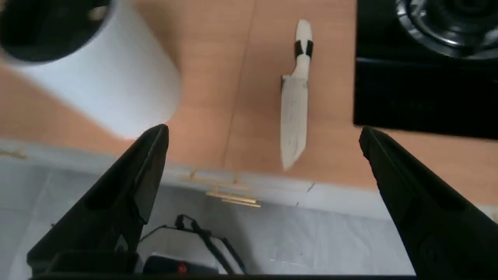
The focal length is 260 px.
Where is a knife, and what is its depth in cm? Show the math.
Pixel: (296, 101)
Edges: (281, 94), (308, 95)
Apparent size = √((308 − 281)² + (95 − 94)²) = 27 px
True size ≈ 4.4 cm
Depth = focal length × true size ÷ apparent size = 260 × 4.4 ÷ 27 = 42.4 cm
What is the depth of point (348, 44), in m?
0.472
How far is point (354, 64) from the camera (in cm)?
45.5
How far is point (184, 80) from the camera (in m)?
0.483
